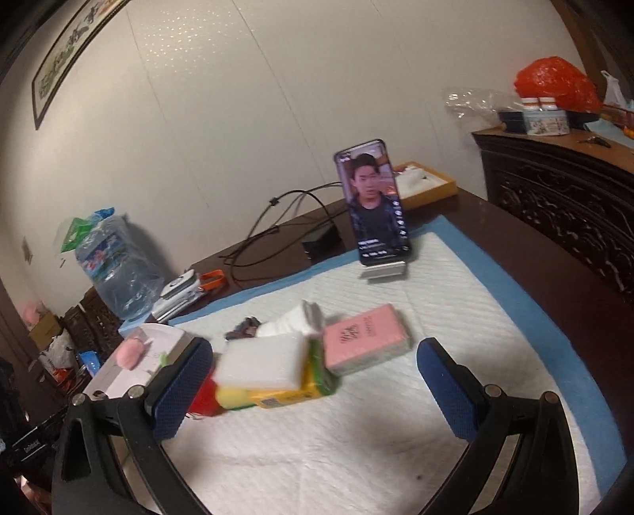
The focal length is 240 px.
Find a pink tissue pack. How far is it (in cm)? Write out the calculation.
Position in the image: (366, 342)
Endpoints: (323, 355), (405, 325)
Size in the image = sqrt((405 - 323)^2 + (355 - 325)^2) = 87 px
Actual size: about 7.6 cm
Distance from the camera = focal length * actual size / size in the image = 240 * 7.6 / 87 = 21.0 cm
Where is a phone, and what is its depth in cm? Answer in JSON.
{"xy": [372, 202], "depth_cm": 30.2}
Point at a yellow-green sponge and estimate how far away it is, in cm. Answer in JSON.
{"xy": [233, 397], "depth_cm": 20.3}
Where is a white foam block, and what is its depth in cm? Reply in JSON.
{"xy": [263, 363], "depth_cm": 19.6}
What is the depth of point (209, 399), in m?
0.202
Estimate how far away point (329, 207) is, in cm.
68.4
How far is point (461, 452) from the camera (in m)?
0.104
